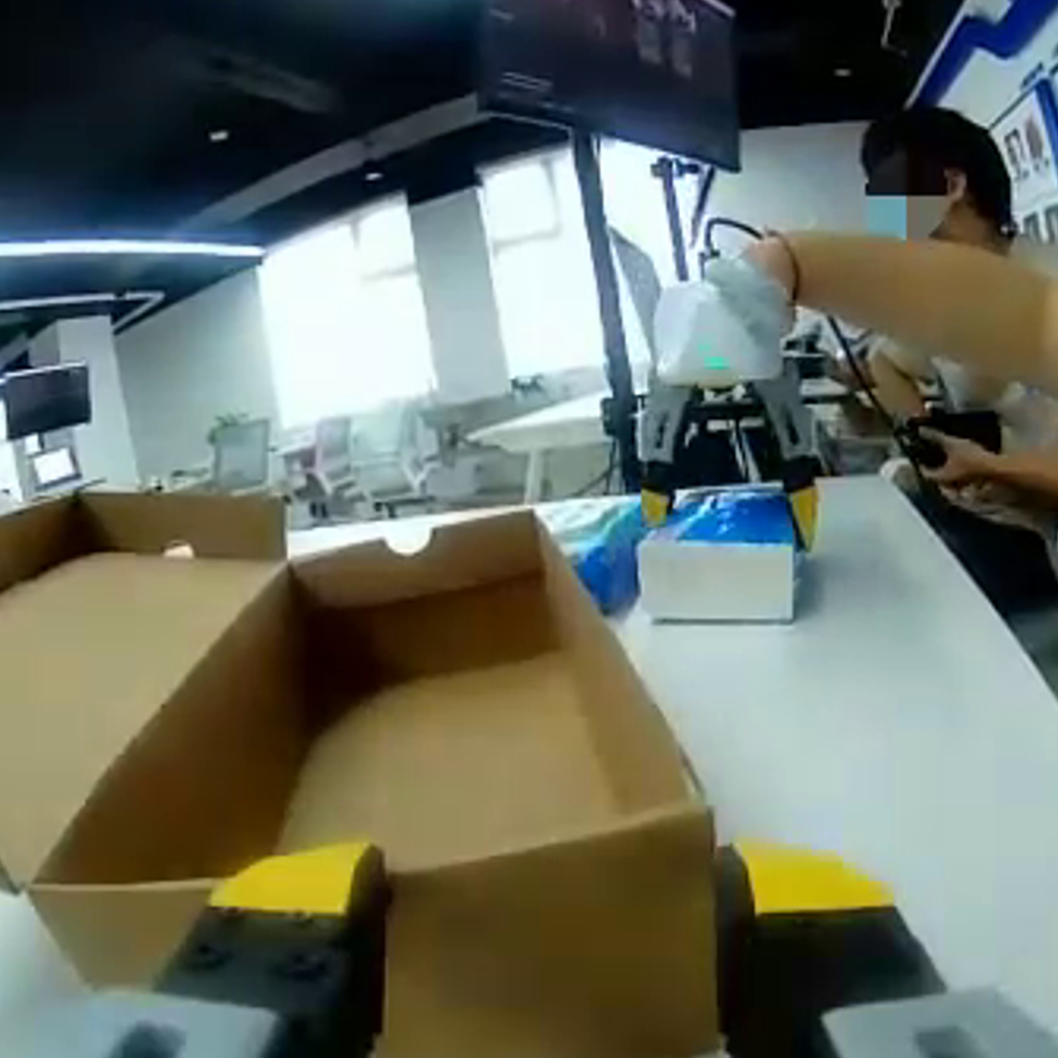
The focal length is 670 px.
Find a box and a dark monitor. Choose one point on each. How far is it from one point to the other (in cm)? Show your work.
Box: at (724, 560), depth ≈ 40.4 cm
Dark monitor: at (604, 45), depth ≈ 72.0 cm
Difference in the image plane ≈ 71.7 cm
Depth difference = 72.0 − 40.4 = 31.6 cm
Distance = √(difference in the image plane² + depth difference²) = √(71.7² + 31.6²) = 78.4 cm
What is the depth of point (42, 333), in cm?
450.3
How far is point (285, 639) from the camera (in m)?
0.345
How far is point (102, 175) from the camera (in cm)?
264.4
